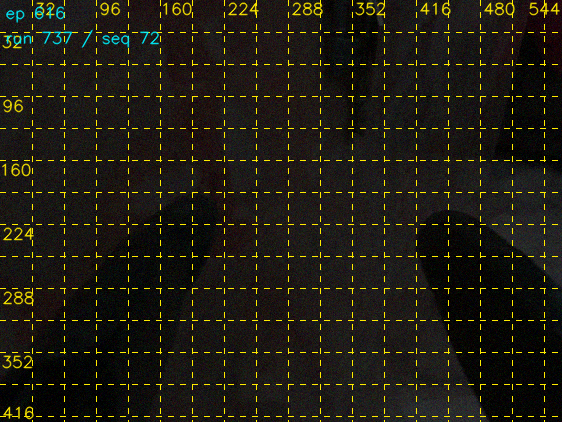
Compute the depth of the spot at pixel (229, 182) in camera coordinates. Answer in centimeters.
Roughly 11.9 centimeters.

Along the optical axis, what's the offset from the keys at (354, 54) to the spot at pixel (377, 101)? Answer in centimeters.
Roughly 4.4 centimeters.

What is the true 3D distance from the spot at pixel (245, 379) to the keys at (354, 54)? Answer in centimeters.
Roughly 15.1 centimeters.

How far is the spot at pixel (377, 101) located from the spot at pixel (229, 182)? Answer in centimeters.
Roughly 11.2 centimeters.

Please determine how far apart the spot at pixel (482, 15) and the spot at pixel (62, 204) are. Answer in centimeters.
Roughly 37.9 centimeters.

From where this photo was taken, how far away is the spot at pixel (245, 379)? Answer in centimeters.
Roughly 16.1 centimeters.

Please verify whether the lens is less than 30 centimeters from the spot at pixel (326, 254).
Yep.

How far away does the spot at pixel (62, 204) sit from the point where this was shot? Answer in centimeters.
Roughly 7.7 centimeters.

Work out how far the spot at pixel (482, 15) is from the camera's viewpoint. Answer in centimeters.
Roughly 32.2 centimeters.

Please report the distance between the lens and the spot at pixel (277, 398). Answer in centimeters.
Roughly 19.6 centimeters.

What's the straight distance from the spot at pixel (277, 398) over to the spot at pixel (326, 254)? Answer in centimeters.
Roughly 8.4 centimeters.

